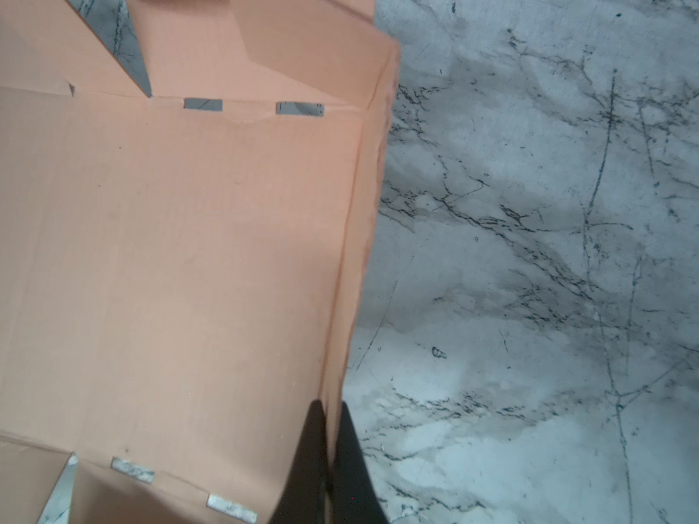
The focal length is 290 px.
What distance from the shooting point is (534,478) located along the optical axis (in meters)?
0.166

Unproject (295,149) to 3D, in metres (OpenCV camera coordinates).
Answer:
(-0.025, -0.049, 0.135)

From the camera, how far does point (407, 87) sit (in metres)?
0.200

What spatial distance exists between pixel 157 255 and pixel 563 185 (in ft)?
0.793

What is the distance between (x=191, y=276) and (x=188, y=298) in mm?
10

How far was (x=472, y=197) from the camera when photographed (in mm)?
189

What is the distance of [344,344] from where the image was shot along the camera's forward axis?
0.328ft

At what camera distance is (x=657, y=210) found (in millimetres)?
193

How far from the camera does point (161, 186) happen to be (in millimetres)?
144

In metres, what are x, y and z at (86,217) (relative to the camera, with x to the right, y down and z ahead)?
(-0.140, -0.022, 0.148)

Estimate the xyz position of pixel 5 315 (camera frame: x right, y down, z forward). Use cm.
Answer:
(-18.5, 2.7, 14.8)

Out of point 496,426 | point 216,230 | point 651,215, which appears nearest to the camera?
point 216,230

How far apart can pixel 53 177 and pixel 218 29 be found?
0.127 m

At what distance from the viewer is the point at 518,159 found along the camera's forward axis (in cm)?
19.5

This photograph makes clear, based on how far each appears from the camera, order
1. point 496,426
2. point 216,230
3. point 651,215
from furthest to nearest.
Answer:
point 651,215 > point 496,426 > point 216,230

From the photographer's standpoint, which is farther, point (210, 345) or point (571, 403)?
point (571, 403)

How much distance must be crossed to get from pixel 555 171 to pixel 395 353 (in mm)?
149

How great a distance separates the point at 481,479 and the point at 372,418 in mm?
64

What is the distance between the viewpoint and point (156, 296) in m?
0.143

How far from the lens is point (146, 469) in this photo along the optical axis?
142 millimetres

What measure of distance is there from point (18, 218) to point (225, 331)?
0.431 ft

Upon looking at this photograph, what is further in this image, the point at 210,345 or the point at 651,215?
the point at 651,215

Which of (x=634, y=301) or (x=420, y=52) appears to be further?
(x=420, y=52)
